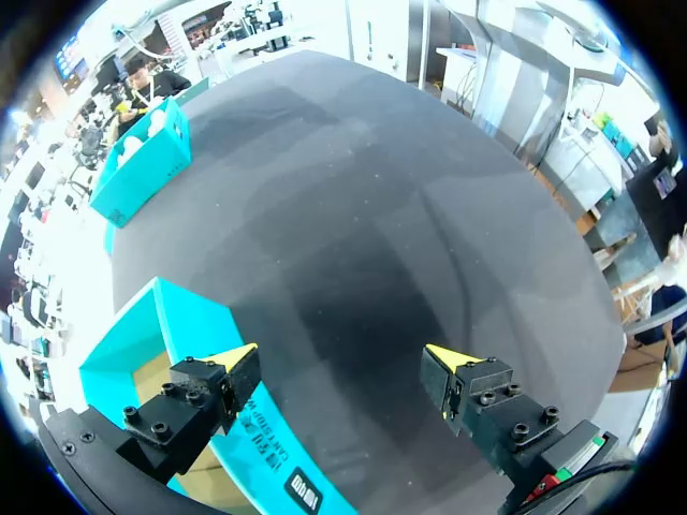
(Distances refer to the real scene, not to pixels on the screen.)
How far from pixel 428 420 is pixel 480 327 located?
139 millimetres

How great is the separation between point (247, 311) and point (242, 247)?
0.341ft

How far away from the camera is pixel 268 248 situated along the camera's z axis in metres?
0.33

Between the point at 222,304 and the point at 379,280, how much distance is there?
229 millimetres

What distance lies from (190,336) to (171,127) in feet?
1.74

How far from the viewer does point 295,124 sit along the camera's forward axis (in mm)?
444

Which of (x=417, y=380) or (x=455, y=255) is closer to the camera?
(x=417, y=380)

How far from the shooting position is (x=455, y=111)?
430mm

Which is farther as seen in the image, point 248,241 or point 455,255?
point 248,241

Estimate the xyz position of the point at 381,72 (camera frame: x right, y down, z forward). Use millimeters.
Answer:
(131, -622, 541)

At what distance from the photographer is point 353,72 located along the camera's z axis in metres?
0.55

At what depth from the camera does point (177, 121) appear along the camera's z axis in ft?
1.45

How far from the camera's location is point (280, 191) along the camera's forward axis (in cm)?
36.7

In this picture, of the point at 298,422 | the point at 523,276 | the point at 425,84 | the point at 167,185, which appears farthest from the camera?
the point at 425,84

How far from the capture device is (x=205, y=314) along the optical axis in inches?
8.91

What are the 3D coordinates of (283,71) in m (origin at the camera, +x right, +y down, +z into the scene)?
(-0.222, -0.739, 0.624)

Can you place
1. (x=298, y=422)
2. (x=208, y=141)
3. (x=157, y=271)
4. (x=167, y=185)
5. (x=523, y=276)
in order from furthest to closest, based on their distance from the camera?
(x=208, y=141) > (x=167, y=185) > (x=157, y=271) > (x=523, y=276) > (x=298, y=422)

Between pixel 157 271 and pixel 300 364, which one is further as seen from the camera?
pixel 157 271

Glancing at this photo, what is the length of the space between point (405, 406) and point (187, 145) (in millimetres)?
749

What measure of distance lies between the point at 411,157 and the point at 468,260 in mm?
214

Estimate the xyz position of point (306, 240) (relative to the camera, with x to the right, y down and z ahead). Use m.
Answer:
(-0.051, -0.032, 0.325)

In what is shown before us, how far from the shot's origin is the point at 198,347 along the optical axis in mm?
179

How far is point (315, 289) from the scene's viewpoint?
0.30 m
